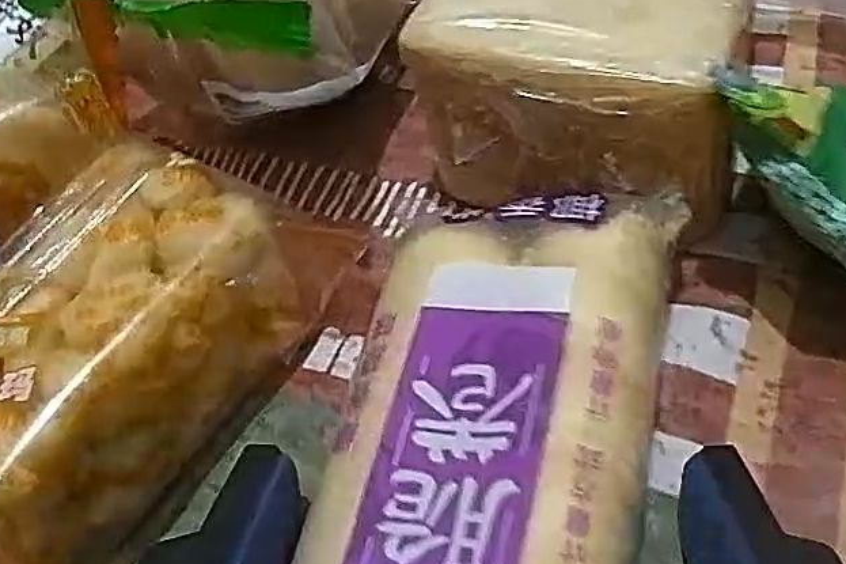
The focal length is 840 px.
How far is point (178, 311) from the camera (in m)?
0.122
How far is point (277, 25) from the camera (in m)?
0.122
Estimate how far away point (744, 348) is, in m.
0.134
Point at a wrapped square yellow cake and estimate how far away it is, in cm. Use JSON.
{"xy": [590, 29], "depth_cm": 13.6}
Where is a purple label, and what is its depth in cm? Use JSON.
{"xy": [466, 519], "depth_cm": 9.7}
